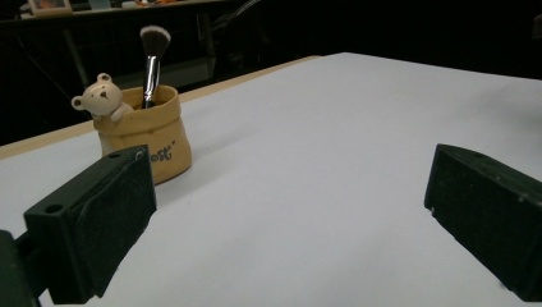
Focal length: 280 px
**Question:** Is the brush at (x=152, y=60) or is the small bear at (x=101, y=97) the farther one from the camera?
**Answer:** It's the brush.

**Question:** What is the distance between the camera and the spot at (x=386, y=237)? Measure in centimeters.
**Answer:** Approximately 19.9 cm.

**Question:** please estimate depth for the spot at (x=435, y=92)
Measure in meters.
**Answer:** It's 0.438 m away.

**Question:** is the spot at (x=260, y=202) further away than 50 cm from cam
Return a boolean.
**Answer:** false

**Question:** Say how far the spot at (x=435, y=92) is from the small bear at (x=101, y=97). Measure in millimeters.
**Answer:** About 455 mm.

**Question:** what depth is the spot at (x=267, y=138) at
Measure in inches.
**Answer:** 12.9 in.

